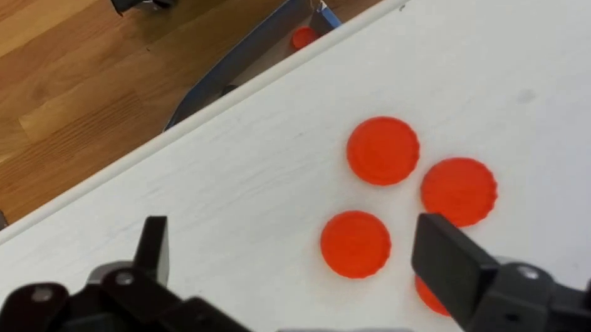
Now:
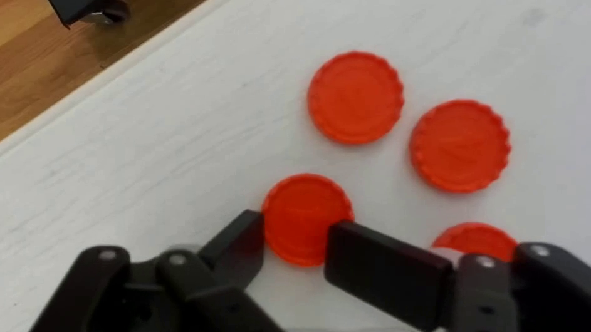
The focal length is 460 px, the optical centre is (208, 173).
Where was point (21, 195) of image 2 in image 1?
[129, 204]
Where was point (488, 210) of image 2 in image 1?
[477, 240]
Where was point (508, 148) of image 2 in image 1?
[496, 195]
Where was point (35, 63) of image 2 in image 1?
[86, 43]
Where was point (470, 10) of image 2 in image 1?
[478, 89]
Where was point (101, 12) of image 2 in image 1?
[151, 0]
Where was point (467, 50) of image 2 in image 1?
[472, 119]
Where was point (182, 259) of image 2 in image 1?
on the gripper
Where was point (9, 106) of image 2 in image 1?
[61, 82]
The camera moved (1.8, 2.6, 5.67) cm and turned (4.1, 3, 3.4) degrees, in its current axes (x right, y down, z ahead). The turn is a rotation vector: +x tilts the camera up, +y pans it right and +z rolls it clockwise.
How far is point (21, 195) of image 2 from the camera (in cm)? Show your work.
Same point in image 1: (129, 204)
Lens distortion: small
Corrected for the turn = (129, 204) rotated by (-4.1, -3, -3.4) degrees = (106, 243)
Shift in x = 106 - 21 = 85 px
Pixels from centre = 106 - 208 = -102 px
Depth = (focal length × move right - pixels from centre × move ahead) / shift = (460 × 1.8 - (-102) × 5.67) / 85 = (828 - (-578.34)) / 85 = 1406.34 / 85 = 16.5 cm
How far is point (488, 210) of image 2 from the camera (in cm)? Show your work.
Same point in image 1: (477, 240)
Lens distortion: small
Corrected for the turn = (477, 240) rotated by (-4.1, -3, -3.4) degrees = (453, 256)
Shift in y = 256 - 210 = 46 px
Pixels from centre = 256 - 173 = 83 px
Depth = (focal length × move down - pixels from centre × move ahead) / shift = (460 × 2.6 - 83 × 5.67) / 46 = (1196 - 470.61) / 46 = 725.39 / 46 = 15.8 cm
